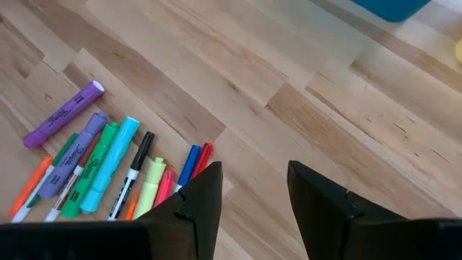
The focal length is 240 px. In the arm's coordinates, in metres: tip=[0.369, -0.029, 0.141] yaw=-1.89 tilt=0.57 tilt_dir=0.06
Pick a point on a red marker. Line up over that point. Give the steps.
Red marker: at (207, 149)
Going straight down, the gripper lands at: (276, 170)
Gap right in the picture ≈ -0.075 m
Gap up in the picture ≈ 0.024 m
Picture right, in the arm's axes = (cos(yaw), sin(yaw)) = (cos(-1.89), sin(-1.89)) = (-0.314, -0.949)
Picture up, in the arm's axes = (-sin(yaw), cos(yaw)) = (0.949, -0.314)
Move = gap right * picture right + gap up * picture up = -0.075 * (-0.314, -0.949) + 0.024 * (0.949, -0.314) = (0.046, 0.064) m
Goal = tip + move = (0.369, -0.029) + (0.046, 0.064) = (0.415, 0.035) m
Length of the move = sqrt(0.046^2 + 0.064^2) = 0.079 m
Lined up to begin with (within 0.02 m)? 0.079 >= 0.02, so no
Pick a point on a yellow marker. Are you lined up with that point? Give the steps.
Yellow marker: at (149, 188)
Going straight down, the gripper lands at: (276, 170)
Gap right in the picture ≈ -0.140 m
Gap up in the picture ≈ -0.020 m
Picture right, in the arm's axes = (cos(yaw), sin(yaw)) = (cos(-1.89), sin(-1.89)) = (-0.314, -0.949)
Picture up, in the arm's axes = (-sin(yaw), cos(yaw)) = (0.949, -0.314)
Move = gap right * picture right + gap up * picture up = -0.140 * (-0.314, -0.949) + (-0.020) * (0.949, -0.314) = (0.025, 0.139) m
Goal = tip + move = (0.369, -0.029) + (0.025, 0.139) = (0.394, 0.110) m
Length of the move = sqrt(0.025^2 + 0.139^2) = 0.141 m
Lined up (within 0.02 m)? 0.141 >= 0.02, so no
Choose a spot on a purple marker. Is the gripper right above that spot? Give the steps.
Purple marker: at (82, 100)
Going straight down, the gripper lands at: (276, 170)
Gap right in the picture ≈ -0.237 m
Gap up in the picture ≈ 0.087 m
Picture right, in the arm's axes = (cos(yaw), sin(yaw)) = (cos(-1.89), sin(-1.89)) = (-0.314, -0.949)
Picture up, in the arm's axes = (-sin(yaw), cos(yaw)) = (0.949, -0.314)
Move = gap right * picture right + gap up * picture up = -0.237 * (-0.314, -0.949) + 0.087 * (0.949, -0.314) = (0.157, 0.198) m
Goal = tip + move = (0.369, -0.029) + (0.157, 0.198) = (0.526, 0.169) m
Length of the move = sqrt(0.157^2 + 0.198^2) = 0.253 m
Lined up (within 0.02 m)? 0.253 >= 0.02, so no
